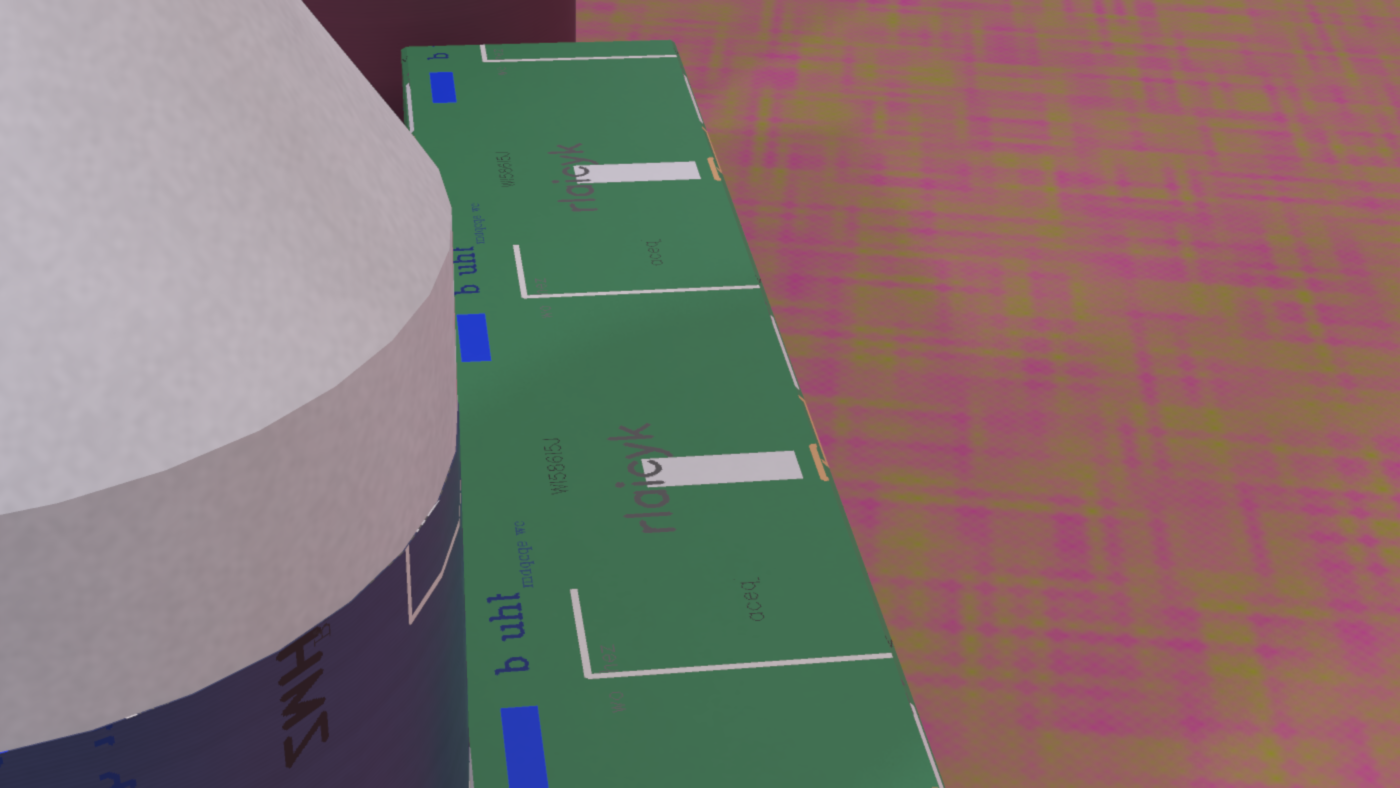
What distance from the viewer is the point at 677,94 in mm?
314

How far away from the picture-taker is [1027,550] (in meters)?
0.28

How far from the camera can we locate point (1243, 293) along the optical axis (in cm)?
34.6

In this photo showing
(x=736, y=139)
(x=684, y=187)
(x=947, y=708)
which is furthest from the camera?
(x=736, y=139)

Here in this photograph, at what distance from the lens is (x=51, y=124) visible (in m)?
0.11

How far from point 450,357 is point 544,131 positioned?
0.17 meters

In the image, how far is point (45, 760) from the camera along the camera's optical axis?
0.11 meters

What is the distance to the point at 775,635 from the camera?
206 millimetres

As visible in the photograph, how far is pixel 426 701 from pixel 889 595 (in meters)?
0.14

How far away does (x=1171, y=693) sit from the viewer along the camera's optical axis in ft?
0.85

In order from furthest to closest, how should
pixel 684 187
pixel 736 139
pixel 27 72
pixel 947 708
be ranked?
pixel 736 139, pixel 684 187, pixel 947 708, pixel 27 72

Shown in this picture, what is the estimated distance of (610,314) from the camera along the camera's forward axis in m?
0.26

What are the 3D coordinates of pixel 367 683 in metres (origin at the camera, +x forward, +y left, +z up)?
(0.129, 0.020, -0.017)

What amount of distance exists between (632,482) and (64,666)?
0.390 feet

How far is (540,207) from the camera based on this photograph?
28.2 centimetres

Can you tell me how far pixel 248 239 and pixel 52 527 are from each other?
1.9cm

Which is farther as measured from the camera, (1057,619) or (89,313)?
(1057,619)

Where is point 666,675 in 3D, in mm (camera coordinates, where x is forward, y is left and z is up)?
(201, 3, -26)

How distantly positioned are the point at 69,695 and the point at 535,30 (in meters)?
0.25

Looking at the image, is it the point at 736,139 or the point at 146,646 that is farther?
the point at 736,139

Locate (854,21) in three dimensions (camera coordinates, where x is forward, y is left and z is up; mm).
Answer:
(440, -32, 77)

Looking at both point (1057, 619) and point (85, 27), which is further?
point (1057, 619)

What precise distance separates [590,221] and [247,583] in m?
0.17
